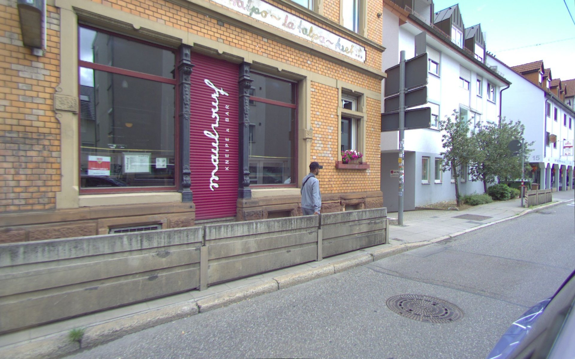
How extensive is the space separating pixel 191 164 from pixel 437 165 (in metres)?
15.7

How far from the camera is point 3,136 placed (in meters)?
3.86

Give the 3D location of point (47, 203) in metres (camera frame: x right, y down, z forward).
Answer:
(-3.29, 0.37, 4.14)

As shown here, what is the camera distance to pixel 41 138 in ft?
13.5

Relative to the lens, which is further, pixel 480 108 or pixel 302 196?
pixel 480 108

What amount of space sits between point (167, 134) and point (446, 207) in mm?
13442

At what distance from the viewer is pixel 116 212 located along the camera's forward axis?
15.2 feet

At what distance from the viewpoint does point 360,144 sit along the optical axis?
8.79 metres

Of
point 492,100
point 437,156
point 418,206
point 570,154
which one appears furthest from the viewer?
point 570,154

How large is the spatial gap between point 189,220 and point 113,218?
1.19m

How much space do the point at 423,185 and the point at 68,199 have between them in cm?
1511

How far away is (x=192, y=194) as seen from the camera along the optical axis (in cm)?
541

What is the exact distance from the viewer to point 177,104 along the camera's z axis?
5506 millimetres

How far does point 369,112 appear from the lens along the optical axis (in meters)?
8.92

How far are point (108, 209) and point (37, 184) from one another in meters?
0.92

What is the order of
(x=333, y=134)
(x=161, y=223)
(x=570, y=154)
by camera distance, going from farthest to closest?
(x=570, y=154) > (x=333, y=134) > (x=161, y=223)

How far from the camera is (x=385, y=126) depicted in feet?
32.4

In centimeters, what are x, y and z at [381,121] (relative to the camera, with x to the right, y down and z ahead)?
(328, -176, 995)

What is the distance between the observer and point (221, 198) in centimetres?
608

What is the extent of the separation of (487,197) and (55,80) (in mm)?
18135

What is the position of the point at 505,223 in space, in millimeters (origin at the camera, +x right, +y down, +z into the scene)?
(7420, 1524, 9958)

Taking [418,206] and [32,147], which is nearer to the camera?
[32,147]

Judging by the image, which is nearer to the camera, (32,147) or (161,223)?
(32,147)
